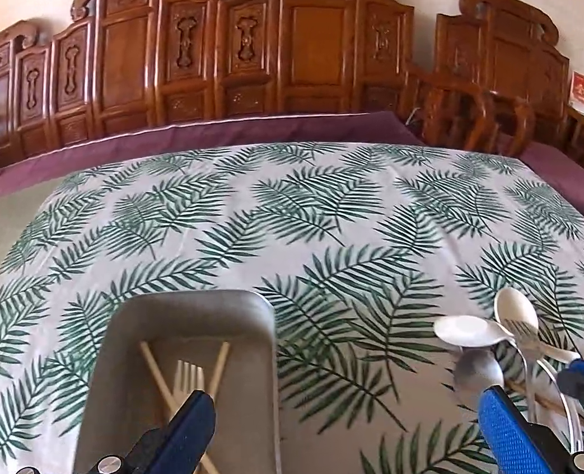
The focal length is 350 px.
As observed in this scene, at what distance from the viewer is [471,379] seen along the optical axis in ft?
0.74

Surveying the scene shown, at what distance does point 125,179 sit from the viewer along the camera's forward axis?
1.742 ft

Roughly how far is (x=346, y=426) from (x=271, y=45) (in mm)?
1207

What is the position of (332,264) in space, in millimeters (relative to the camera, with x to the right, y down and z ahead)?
(40, 28, 341)

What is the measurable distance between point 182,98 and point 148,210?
2.826ft

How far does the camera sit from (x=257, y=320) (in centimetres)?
24.6

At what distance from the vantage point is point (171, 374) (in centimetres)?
23.8

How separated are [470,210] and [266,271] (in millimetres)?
303

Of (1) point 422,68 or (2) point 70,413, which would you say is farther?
(1) point 422,68

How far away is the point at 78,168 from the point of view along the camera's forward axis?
91.5 centimetres

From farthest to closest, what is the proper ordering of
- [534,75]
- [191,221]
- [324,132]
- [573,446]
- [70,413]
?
[534,75] → [324,132] → [191,221] → [70,413] → [573,446]

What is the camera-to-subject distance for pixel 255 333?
25.6 centimetres

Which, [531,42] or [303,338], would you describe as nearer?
[303,338]

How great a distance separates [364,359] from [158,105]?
1.20 metres

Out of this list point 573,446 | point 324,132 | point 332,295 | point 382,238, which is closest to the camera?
point 573,446

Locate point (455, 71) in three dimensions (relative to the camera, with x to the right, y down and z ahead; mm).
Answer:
(596, -680, 1131)

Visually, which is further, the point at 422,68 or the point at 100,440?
the point at 422,68

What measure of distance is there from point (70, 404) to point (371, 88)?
124.8 centimetres

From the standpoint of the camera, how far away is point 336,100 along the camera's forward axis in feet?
3.84

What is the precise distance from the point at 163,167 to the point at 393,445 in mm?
530

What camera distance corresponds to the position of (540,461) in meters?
0.06

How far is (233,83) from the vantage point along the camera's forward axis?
44.47 inches

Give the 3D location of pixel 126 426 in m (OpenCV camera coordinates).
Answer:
(-0.125, 0.126, 0.198)
